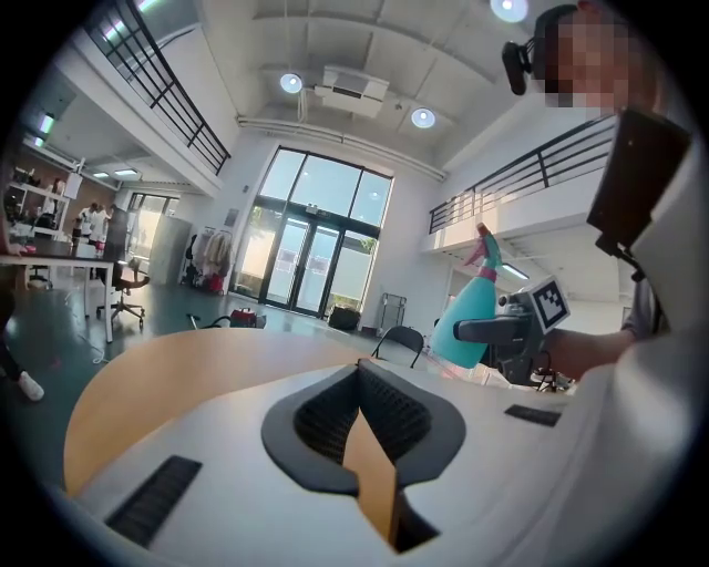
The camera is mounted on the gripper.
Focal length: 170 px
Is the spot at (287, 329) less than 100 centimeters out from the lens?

No

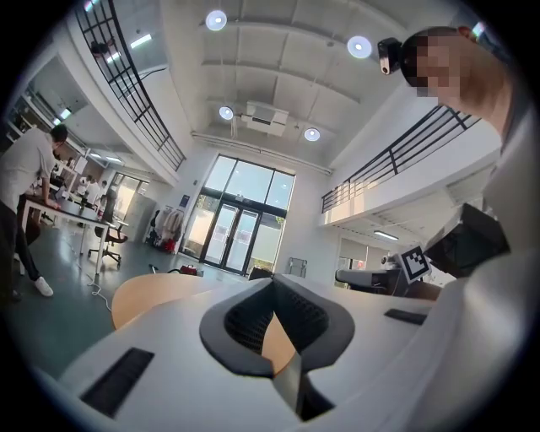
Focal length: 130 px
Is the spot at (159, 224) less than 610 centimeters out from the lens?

Yes

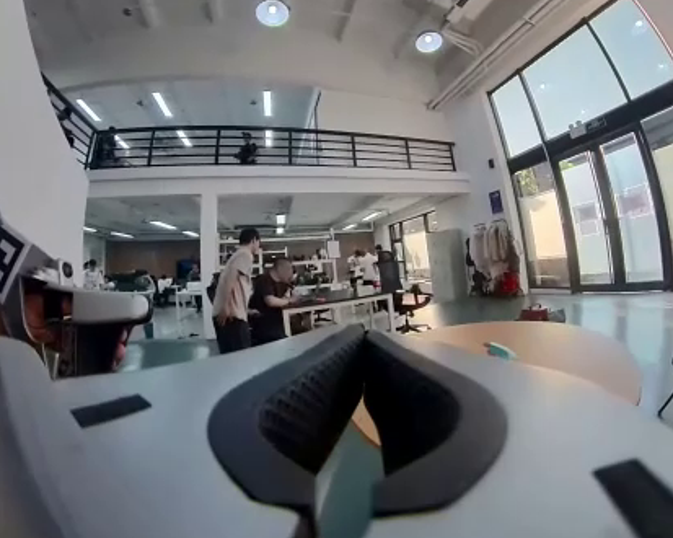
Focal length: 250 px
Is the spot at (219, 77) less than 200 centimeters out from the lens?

No

